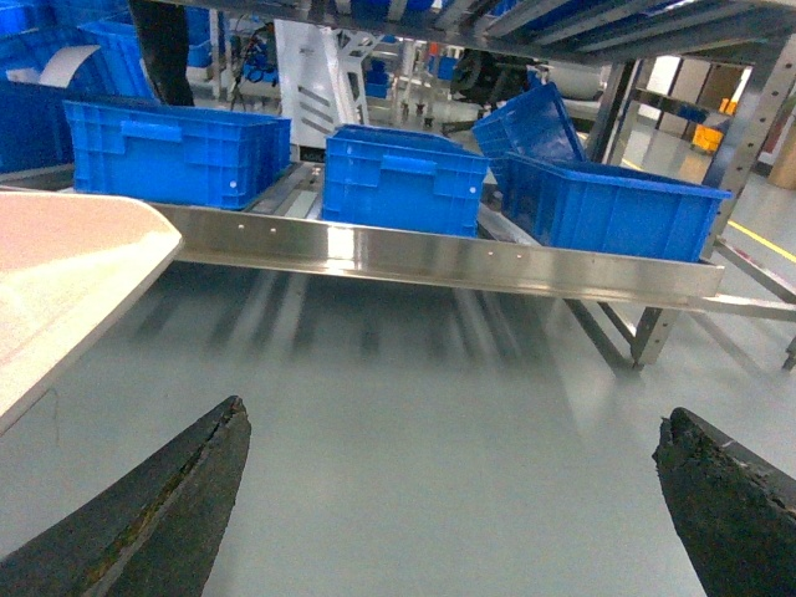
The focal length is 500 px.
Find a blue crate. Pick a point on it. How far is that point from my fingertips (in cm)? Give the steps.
Where the fingertips would meet: at (451, 421), depth: about 10.1 cm
Blue crate: at (391, 179), depth: about 97.1 cm
Ahead = object depth - fingertip depth = 97.1 - 10.1 = 87.0 cm
Right of the fingertips: about -4.0 cm
Down from the fingertips: about -27.3 cm
Straight-line distance = sqrt(ahead^2 + right^2 + down^2) = sqrt(87.0^2 + (-4.0)^2 + (-27.3)^2) = 91.3 cm
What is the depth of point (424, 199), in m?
0.998
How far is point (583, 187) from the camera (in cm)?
96.4
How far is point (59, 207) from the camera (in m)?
0.286
